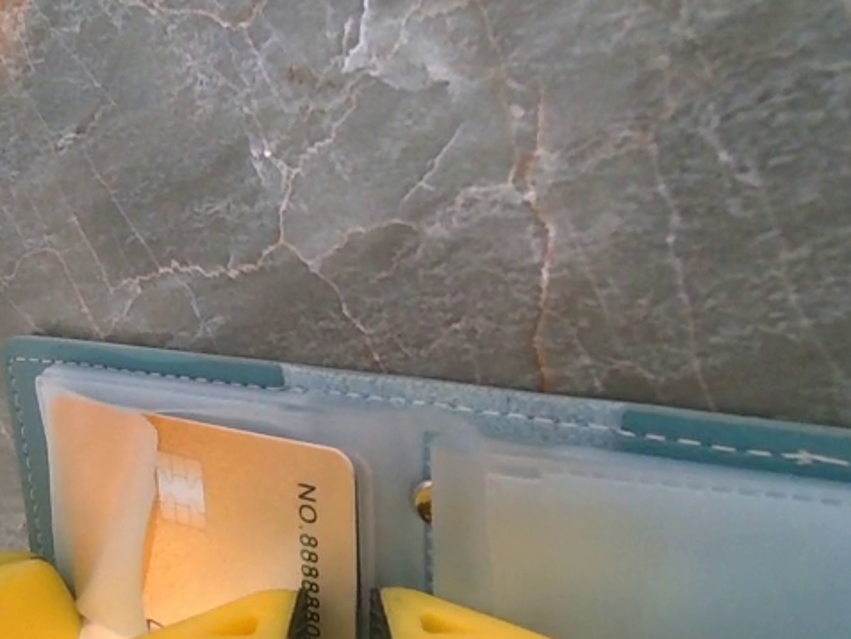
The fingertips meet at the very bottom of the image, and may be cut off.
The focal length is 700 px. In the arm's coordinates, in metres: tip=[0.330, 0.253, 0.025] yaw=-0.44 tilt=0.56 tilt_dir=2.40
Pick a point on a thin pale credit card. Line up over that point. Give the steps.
Thin pale credit card: at (256, 514)
Where the gripper would land: (340, 618)
Error right in the picture ~ -0.014 m
Error up in the picture ~ 0.011 m
Picture right, in the arm's axes = (cos(yaw), sin(yaw)) = (cos(-0.44), sin(-0.44)) = (0.905, -0.426)
Picture up, in the arm's axes = (-sin(yaw), cos(yaw)) = (0.426, 0.905)
Move = error right * picture right + error up * picture up = -0.014 * (0.905, -0.426) + 0.011 * (0.426, 0.905) = (-0.008, 0.016) m
New position = tip + move = (0.330, 0.253) + (-0.008, 0.016) = (0.322, 0.269) m
Distance to move = sqrt((-0.008)**2 + 0.016**2) = 0.018 m
Lined up before the move (within 0.02 m)? 0.018 < 0.02, so yes
